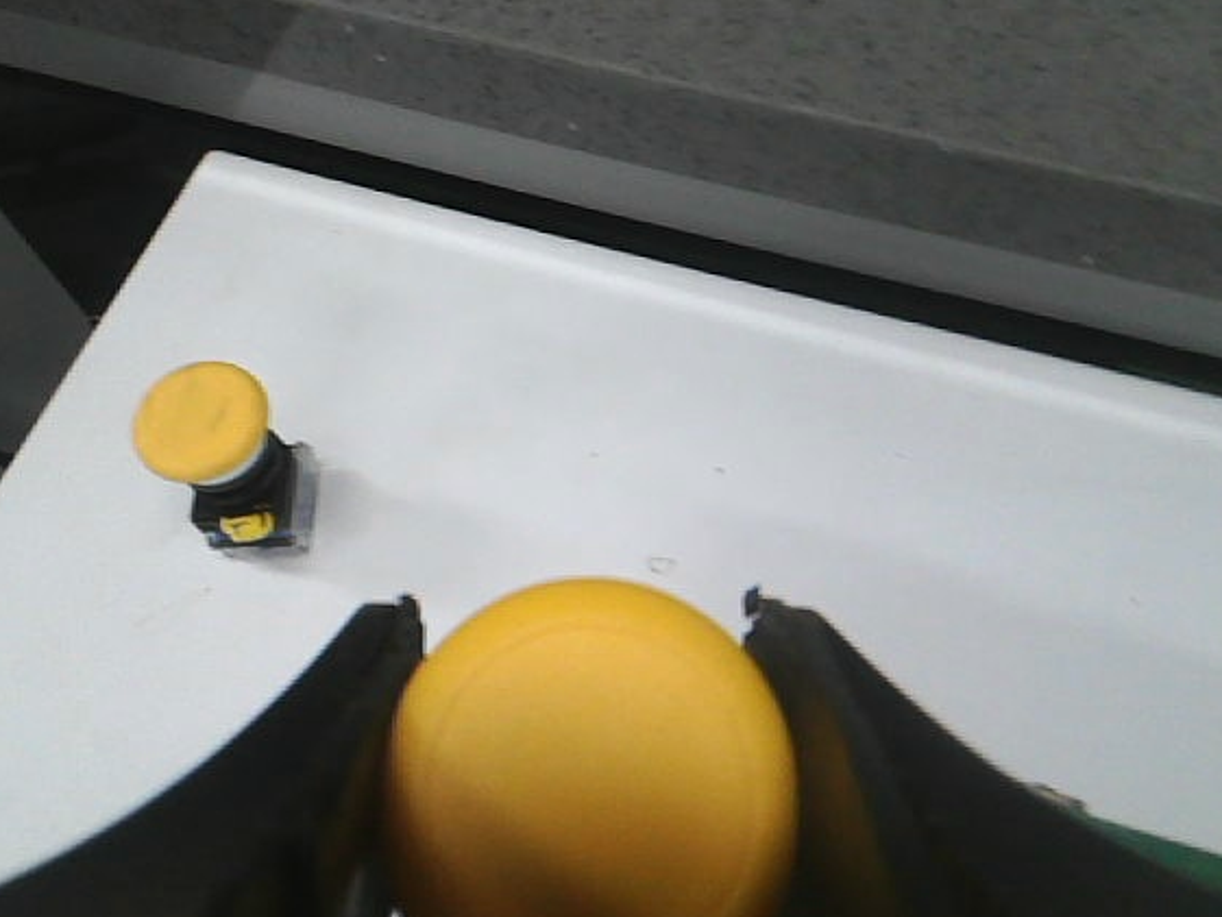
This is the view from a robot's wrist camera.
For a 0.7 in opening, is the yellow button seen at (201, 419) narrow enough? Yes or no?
No
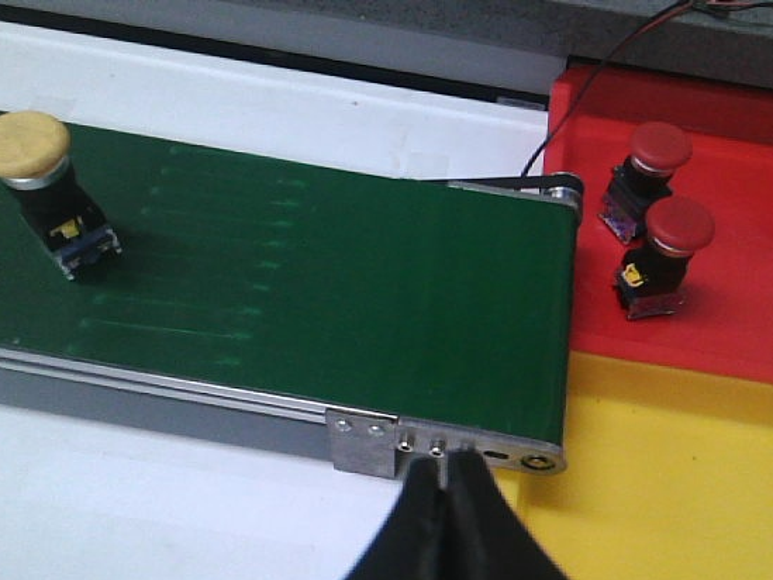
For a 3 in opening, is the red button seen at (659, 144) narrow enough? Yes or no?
Yes
